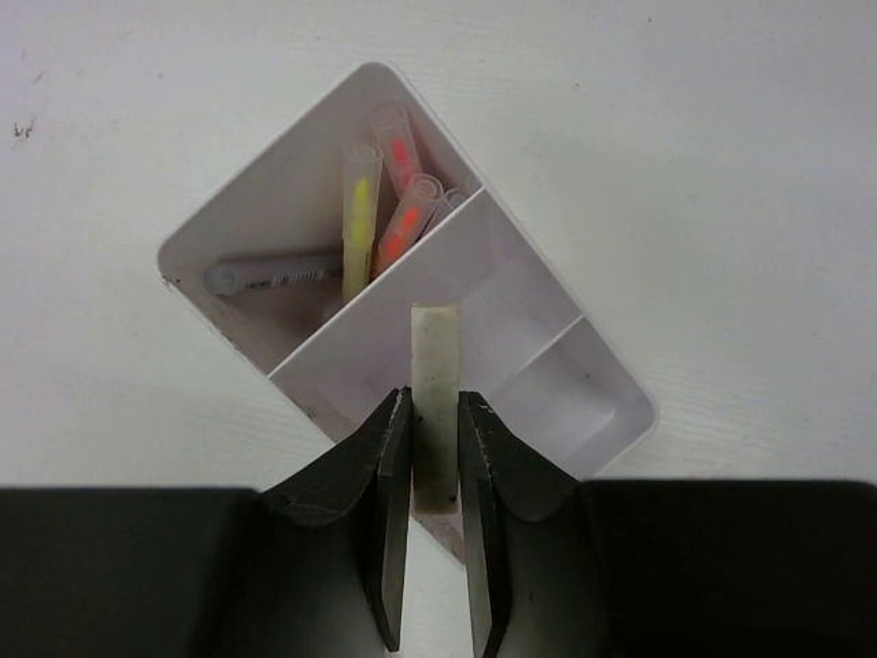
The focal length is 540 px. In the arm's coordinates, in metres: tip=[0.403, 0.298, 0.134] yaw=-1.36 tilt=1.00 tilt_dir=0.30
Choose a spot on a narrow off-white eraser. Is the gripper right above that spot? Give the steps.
Narrow off-white eraser: pixel (433, 322)
Going straight down, the gripper lands at: (433, 402)
Offset right in the image ≈ 0.002 m
Offset up in the image ≈ 0.020 m
Image right, in the arm's axes = (cos(yaw), sin(yaw)) = (cos(-1.36), sin(-1.36)) = (0.209, -0.978)
Image up, in the arm's axes = (-sin(yaw), cos(yaw)) = (0.978, 0.209)
Move = offset right * image right + offset up * image up = 0.002 * (0.209, -0.978) + 0.020 * (0.978, 0.209) = (0.020, 0.002) m
New position = tip + move = (0.403, 0.298) + (0.020, 0.002) = (0.423, 0.300) m
Distance to move = sqrt(0.020^2 + 0.002^2) = 0.02010 m
Lined up (within 0.02 m)? 0.02010 >= 0.02, so no
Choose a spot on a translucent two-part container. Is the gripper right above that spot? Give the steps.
Translucent two-part container: pixel (567, 421)
Going straight down, the gripper lands at: (433, 402)
Offset right in the image ≈ 0.046 m
Offset up in the image ≈ -0.009 m
Image right, in the arm's axes = (cos(yaw), sin(yaw)) = (cos(-1.36), sin(-1.36)) = (0.209, -0.978)
Image up, in the arm's axes = (-sin(yaw), cos(yaw)) = (0.978, 0.209)
Move = offset right * image right + offset up * image up = 0.046 * (0.209, -0.978) + (-0.009) * (0.978, 0.209) = (0.001, -0.047) m
New position = tip + move = (0.403, 0.298) + (0.001, -0.047) = (0.404, 0.251) m
Distance to move = sqrt(0.001^2 + (-0.047)^2) = 0.047 m
Lined up (within 0.02 m)? 0.047 >= 0.02, so no
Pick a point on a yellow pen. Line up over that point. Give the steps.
Yellow pen: pixel (363, 158)
Going straight down, the gripper lands at: (433, 402)
Offset right in the image ≈ -0.027 m
Offset up in the image ≈ 0.083 m
Image right, in the arm's axes = (cos(yaw), sin(yaw)) = (cos(-1.36), sin(-1.36)) = (0.209, -0.978)
Image up, in the arm's axes = (-sin(yaw), cos(yaw)) = (0.978, 0.209)
Move = offset right * image right + offset up * image up = -0.027 * (0.209, -0.978) + 0.083 * (0.978, 0.209) = (0.076, 0.044) m
New position = tip + move = (0.403, 0.298) + (0.076, 0.044) = (0.479, 0.342) m
Distance to move = sqrt(0.076^2 + 0.044^2) = 0.088 m
Lined up before the move (within 0.02 m)? 0.088 >= 0.02, so no
